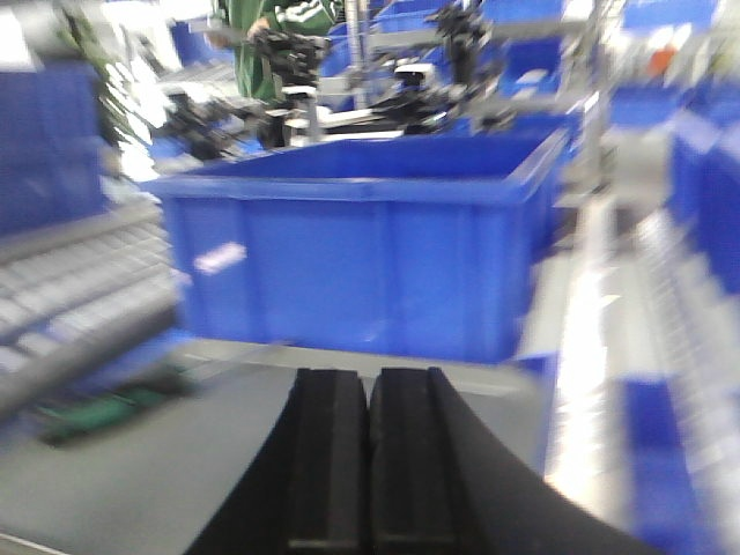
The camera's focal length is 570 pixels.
Input: Guess how far the screwdriver handle near (104, 412) is from the lens.
Output: 16.4 in.
Input: point (274, 194) or the tray near (220, 464) nearer to camera
Output: The tray near (220, 464).
Input: What is the depth value of point (170, 304)?
Output: 26.1 in.
Input: What's the depth to point (75, 334)?
Output: 23.1 in.
